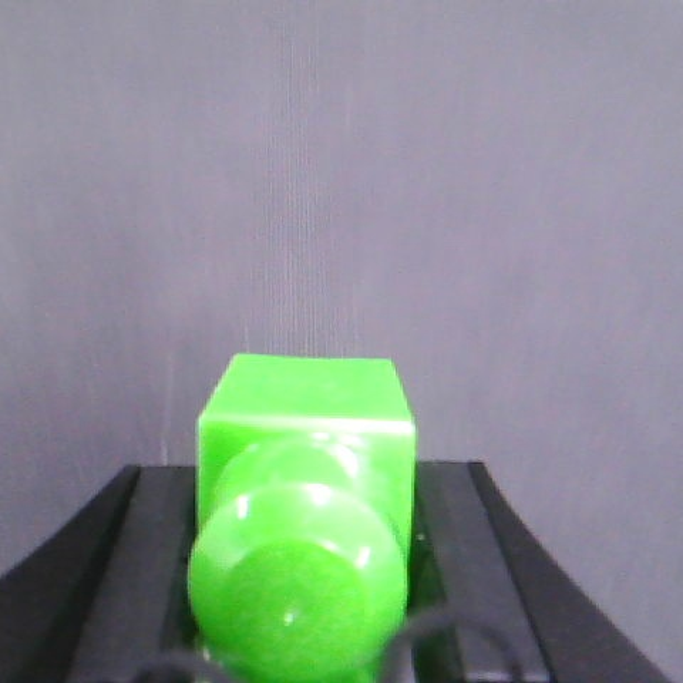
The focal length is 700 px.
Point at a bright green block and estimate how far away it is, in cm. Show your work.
Position in the image: (305, 477)
Edge pixels: (198, 513), (411, 527)
Size in pixels = sqrt((411 - 198)^2 + (527 - 513)^2) = 213 px
Actual size ≈ 2.9 cm
Depth = focal length * actual size / size in pixels = 700 * 2.9 / 213 = 9.5 cm
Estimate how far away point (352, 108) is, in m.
0.39
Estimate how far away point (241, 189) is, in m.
0.36
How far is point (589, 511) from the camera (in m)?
0.29
